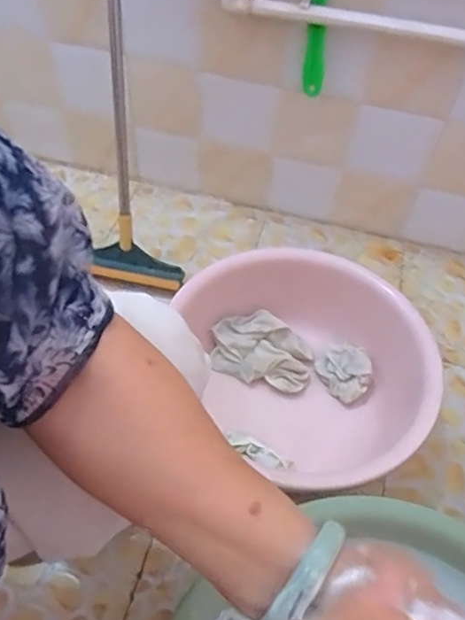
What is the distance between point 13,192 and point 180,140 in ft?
2.922

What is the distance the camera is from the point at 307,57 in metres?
0.858

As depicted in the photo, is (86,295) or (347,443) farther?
(347,443)

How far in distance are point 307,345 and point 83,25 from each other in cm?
65.4

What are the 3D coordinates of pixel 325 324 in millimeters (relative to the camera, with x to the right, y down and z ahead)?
(153, 23, 880)

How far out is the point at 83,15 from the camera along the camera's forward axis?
880 mm

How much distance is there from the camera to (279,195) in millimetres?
1137

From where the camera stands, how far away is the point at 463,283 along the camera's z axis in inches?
41.90

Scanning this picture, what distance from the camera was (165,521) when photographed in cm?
31.6

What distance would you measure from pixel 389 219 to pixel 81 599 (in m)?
0.863

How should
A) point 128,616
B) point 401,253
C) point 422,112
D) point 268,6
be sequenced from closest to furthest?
1. point 128,616
2. point 268,6
3. point 422,112
4. point 401,253

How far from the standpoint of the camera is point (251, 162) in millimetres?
1094

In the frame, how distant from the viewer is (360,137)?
38.56 inches

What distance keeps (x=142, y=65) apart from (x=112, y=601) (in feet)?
2.872

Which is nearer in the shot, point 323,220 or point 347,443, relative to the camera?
point 347,443

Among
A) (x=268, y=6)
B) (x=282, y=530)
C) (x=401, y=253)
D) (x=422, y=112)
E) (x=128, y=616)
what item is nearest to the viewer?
(x=282, y=530)

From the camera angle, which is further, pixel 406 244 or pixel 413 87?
pixel 406 244

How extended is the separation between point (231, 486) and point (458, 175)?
0.875 m

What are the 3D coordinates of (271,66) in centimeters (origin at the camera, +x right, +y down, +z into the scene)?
(6.6, -40.8, 88.8)

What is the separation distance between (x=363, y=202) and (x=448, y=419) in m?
0.467

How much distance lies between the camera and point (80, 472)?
1.080 ft

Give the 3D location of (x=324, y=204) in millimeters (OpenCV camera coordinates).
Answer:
(196, -225, 1127)

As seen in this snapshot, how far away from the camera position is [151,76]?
101.0cm
